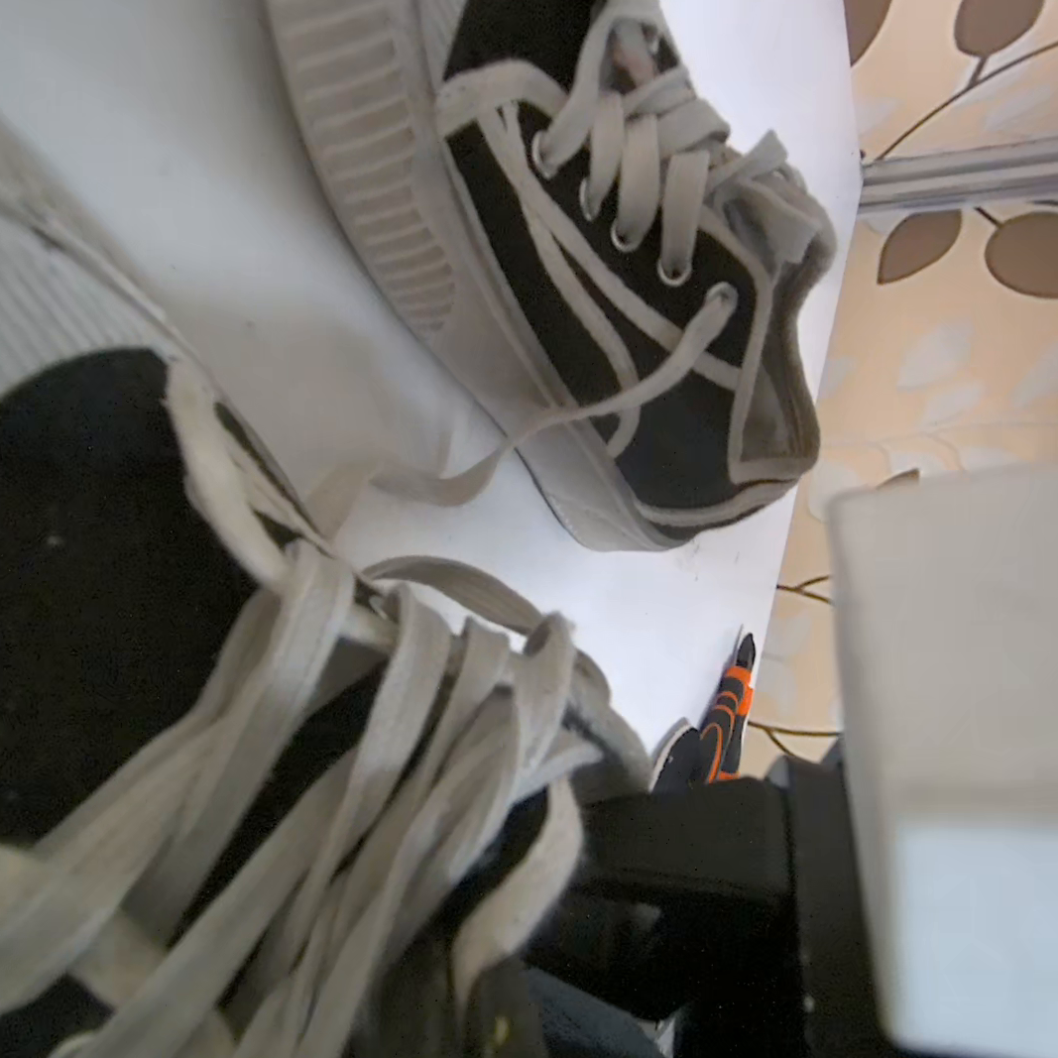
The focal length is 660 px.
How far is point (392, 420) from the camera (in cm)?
18.0
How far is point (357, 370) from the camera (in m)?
0.166
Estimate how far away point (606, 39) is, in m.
0.148
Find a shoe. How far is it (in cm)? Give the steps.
Pixel: (598, 256)
Edges: (381, 287), (803, 186)
Apparent size = √((803 − 381)² + (287 − 186)²) = 434 px
True size ≈ 10.9 cm
Distance = focal length × true size / apparent size = 660 × 10.9 / 434 = 16.6 cm
